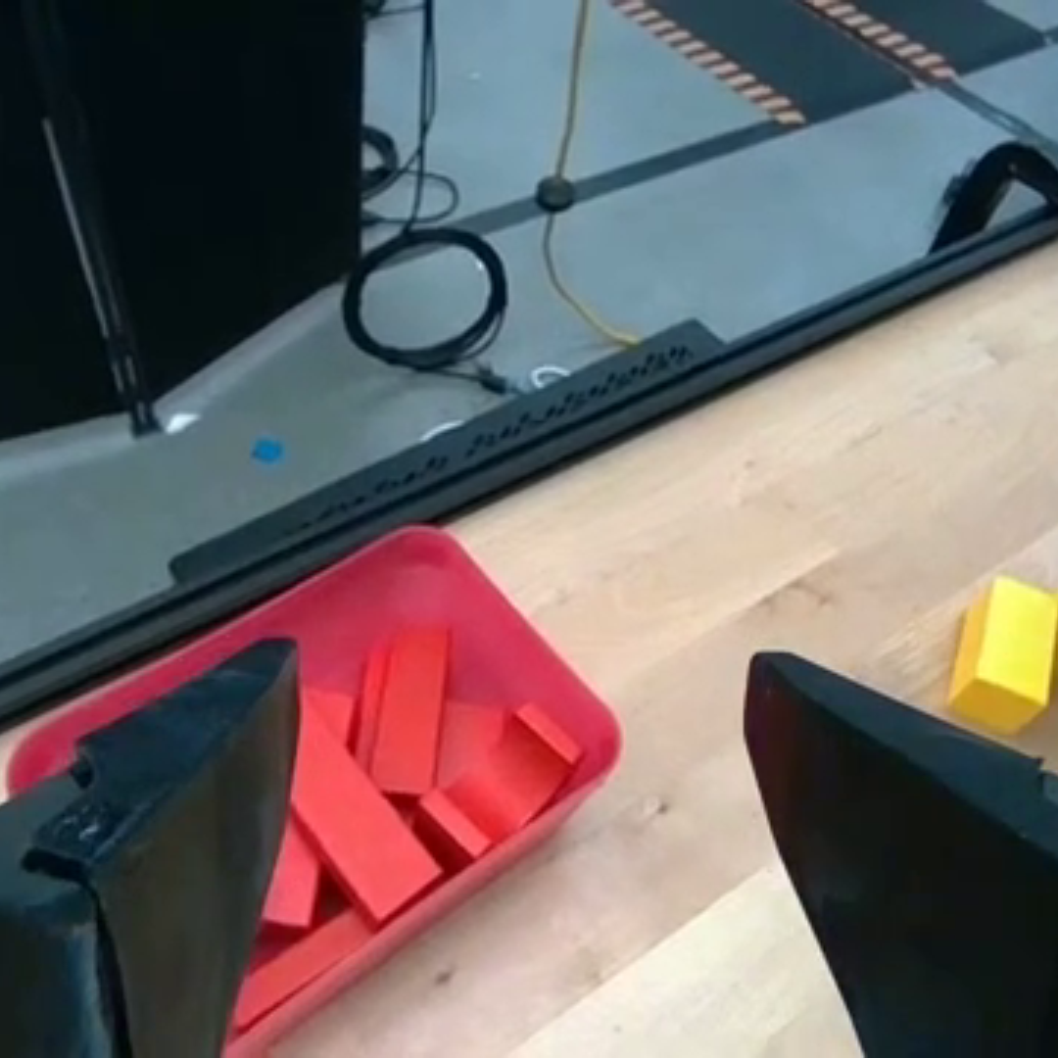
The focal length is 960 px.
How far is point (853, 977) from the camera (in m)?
0.086
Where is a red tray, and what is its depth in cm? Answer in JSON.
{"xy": [409, 583], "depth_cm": 38.8}
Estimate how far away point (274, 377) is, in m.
1.705
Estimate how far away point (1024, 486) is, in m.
0.510
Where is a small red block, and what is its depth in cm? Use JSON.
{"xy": [374, 856], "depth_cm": 32.8}
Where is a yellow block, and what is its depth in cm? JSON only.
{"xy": [997, 692], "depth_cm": 40.5}
